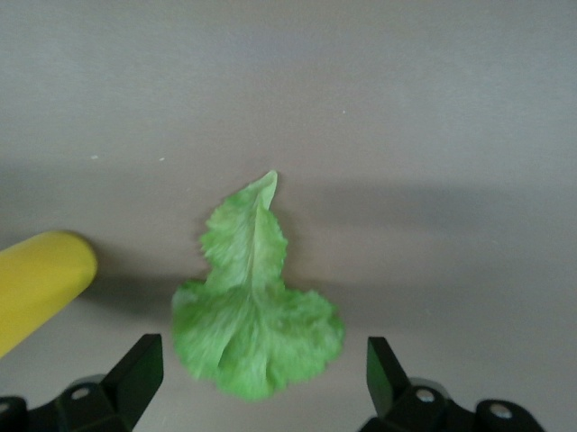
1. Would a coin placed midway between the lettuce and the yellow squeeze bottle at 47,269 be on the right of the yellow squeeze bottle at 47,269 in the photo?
yes
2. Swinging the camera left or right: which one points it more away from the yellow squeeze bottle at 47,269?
right
